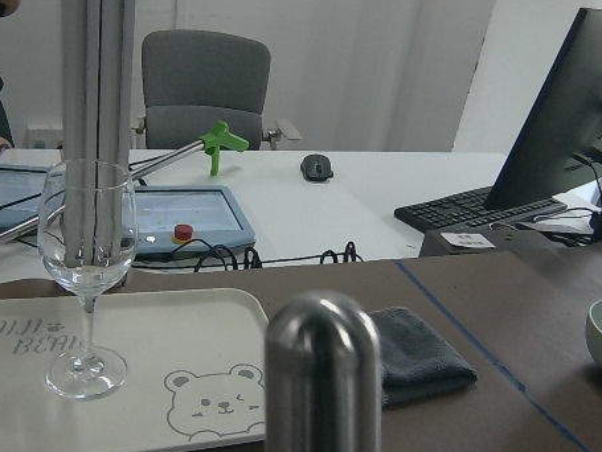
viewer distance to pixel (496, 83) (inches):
97.4
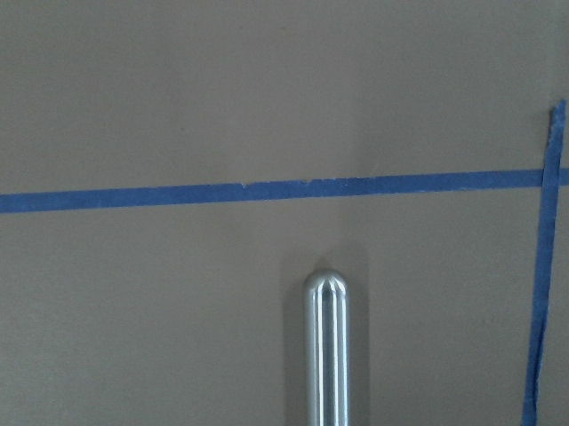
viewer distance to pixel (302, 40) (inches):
8.0
